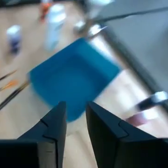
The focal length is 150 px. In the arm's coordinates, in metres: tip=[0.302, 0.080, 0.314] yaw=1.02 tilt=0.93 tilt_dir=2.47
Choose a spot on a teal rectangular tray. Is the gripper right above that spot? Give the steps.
Teal rectangular tray: pixel (73, 80)
Where the gripper would land: (49, 157)
Gap right in the picture: about 0.066 m
Gap up in the picture: about 0.241 m
Picture right, in the arm's axes = (cos(yaw), sin(yaw)) = (cos(1.02), sin(1.02)) = (0.523, 0.852)
Picture up, in the arm's axes = (-sin(yaw), cos(yaw)) = (-0.852, 0.523)
Move = gap right * picture right + gap up * picture up = 0.066 * (0.523, 0.852) + 0.241 * (-0.852, 0.523) = (-0.171, 0.182) m
New position = tip + move = (0.302, 0.080) + (-0.171, 0.182) = (0.131, 0.262) m
Distance to move = sqrt((-0.171)^2 + 0.182^2) = 0.250 m
Lined up (within 0.02 m)? 0.250 >= 0.02, so no
